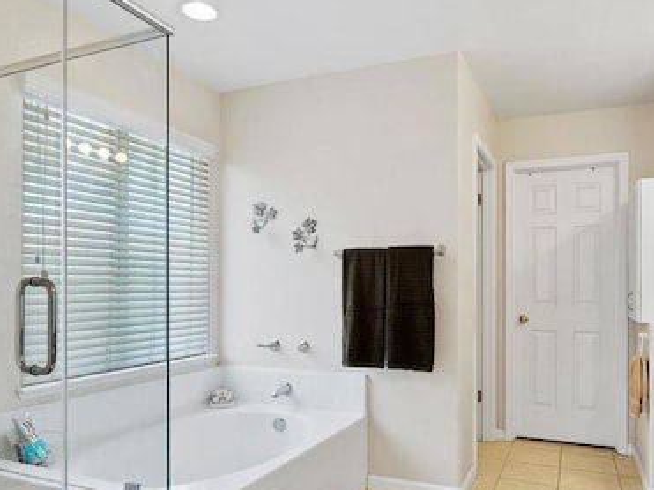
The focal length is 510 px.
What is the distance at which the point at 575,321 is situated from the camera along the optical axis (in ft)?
12.0

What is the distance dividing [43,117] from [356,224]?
1.62 m

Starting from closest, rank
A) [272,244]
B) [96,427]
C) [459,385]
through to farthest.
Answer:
[96,427] < [459,385] < [272,244]

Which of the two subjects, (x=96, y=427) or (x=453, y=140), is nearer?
(x=96, y=427)

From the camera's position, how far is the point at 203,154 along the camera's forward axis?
133 inches

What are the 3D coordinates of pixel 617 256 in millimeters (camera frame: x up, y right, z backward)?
(-88, 2118, -3570)

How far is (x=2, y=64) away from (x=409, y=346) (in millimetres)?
2264

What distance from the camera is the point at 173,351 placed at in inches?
121

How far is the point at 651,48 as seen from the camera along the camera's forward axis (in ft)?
8.92

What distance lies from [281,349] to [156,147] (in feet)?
4.58

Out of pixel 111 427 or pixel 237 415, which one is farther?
pixel 237 415

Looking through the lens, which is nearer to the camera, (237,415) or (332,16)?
(332,16)

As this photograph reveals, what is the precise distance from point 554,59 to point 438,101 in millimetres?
710

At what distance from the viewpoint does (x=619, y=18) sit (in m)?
2.44

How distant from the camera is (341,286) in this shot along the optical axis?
3052 millimetres

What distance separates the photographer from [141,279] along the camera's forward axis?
236 cm

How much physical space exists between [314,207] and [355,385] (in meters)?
1.11

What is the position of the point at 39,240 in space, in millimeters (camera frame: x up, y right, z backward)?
(8, -1154, -2151)

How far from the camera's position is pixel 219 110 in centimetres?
355

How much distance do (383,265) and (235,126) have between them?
1418 mm

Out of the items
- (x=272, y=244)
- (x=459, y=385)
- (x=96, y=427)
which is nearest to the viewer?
(x=96, y=427)

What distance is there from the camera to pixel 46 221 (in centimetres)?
217

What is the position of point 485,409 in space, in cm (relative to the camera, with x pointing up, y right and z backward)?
(-127, 122, -374)
